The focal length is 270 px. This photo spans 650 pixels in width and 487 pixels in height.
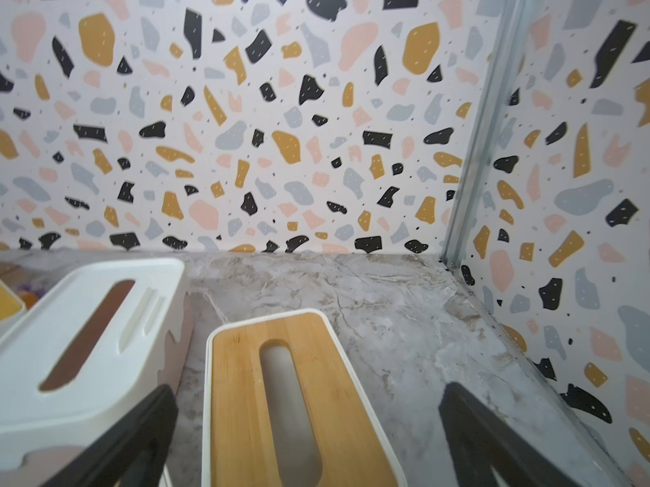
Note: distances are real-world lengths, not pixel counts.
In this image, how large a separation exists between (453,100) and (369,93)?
145 mm

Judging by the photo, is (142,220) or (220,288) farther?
(142,220)

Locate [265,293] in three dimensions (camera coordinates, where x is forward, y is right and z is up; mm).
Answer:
(422, -95, -72)

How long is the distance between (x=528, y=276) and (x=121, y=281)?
53.8 cm

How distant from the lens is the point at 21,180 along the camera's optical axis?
1.533 feet

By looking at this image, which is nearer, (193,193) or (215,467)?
(215,467)

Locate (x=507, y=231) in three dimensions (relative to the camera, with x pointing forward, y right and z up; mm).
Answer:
(457, 292, 19)

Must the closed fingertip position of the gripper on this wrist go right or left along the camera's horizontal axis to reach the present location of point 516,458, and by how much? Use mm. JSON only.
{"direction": "right", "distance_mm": 49}

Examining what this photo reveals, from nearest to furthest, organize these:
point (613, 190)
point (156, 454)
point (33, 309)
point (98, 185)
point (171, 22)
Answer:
point (156, 454) < point (33, 309) < point (613, 190) < point (171, 22) < point (98, 185)

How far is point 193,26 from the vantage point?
400 mm

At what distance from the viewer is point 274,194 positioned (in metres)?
0.52

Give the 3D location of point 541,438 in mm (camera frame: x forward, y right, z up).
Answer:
(268, 202, -170)

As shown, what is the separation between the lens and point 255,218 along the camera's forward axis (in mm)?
537

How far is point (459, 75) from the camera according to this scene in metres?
0.46

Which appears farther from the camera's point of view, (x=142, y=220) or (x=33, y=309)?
(x=142, y=220)

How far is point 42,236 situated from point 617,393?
91.6 cm

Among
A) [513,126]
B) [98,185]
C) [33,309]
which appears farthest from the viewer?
[98,185]

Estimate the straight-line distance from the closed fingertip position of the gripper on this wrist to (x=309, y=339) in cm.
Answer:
18.2

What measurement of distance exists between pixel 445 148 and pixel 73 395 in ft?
1.88

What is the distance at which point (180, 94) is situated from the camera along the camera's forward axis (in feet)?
1.43

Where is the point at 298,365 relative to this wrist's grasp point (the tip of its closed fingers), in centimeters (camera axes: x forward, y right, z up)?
(15.1, -2.0, -5.2)

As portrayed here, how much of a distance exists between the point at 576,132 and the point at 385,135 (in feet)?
0.82

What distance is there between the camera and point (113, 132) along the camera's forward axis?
1.474ft

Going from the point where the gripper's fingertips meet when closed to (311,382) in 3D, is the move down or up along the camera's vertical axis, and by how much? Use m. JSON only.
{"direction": "down", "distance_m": 0.060}

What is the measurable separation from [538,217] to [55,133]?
0.78 metres

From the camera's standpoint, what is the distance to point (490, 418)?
0.256ft

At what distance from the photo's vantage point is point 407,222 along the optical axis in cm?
56.4
